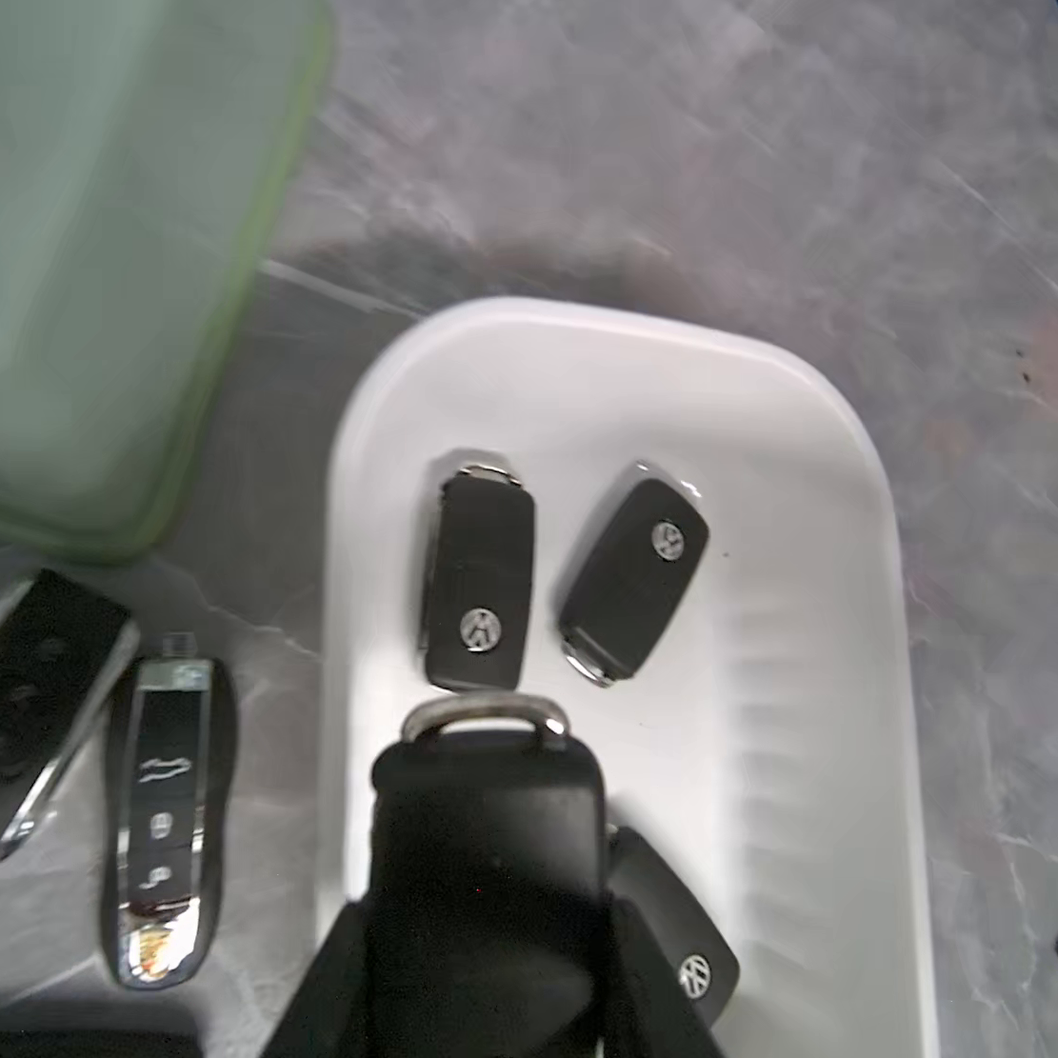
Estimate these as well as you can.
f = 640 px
Can you estimate how long the black car key located at (639, 568) is?
A) 13 centimetres B) 7 centimetres C) 2 centimetres D) 4 centimetres
=> B
7 centimetres wide hole, the black car key located at (639, 568) pass or not
A) No B) Yes
=> B
What's the range from the camera to the black car key located at (639, 568)?
A) 21 centimetres B) 43 centimetres
=> A
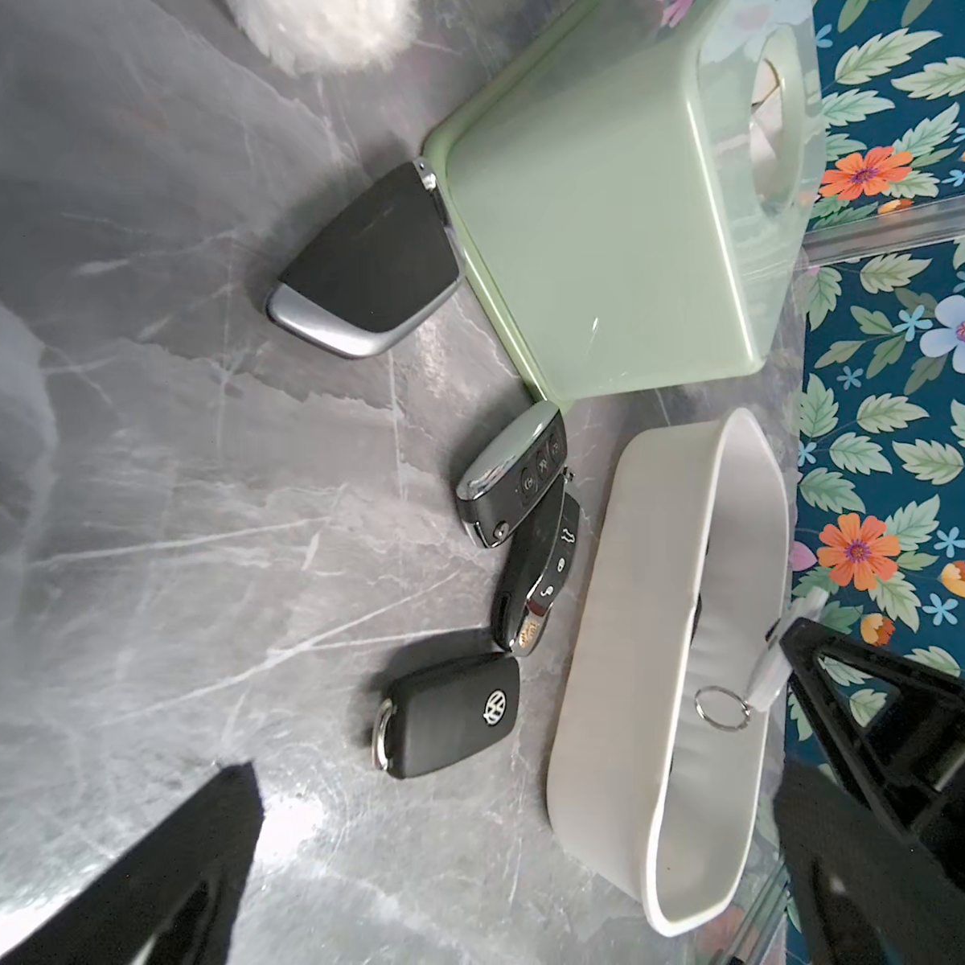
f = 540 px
5 centimetres wide hole, the car key located at (450, 708) pass or not
A) No B) Yes
=> B
What's the range from the camera to the car key located at (450, 708)?
A) 20 centimetres B) 11 centimetres
=> A
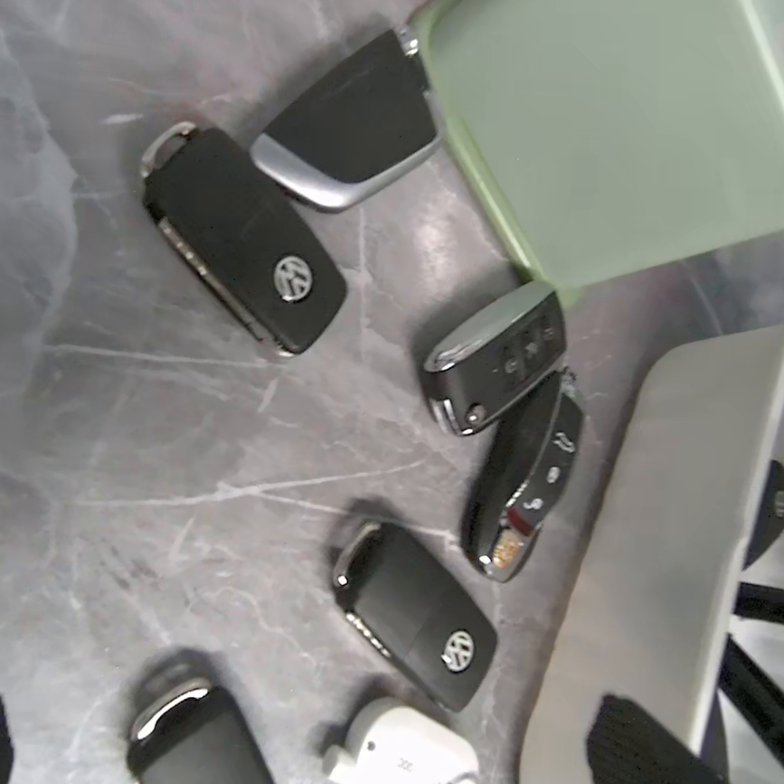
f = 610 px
What's the range from the camera to the black car key located at (234, 230)?
A) 17 centimetres B) 11 centimetres
=> A
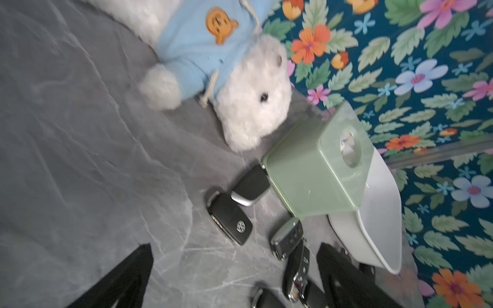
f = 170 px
What's the range from the camera to the round silver badge located at (240, 226)?
A) 22 centimetres B) 11 centimetres
=> A
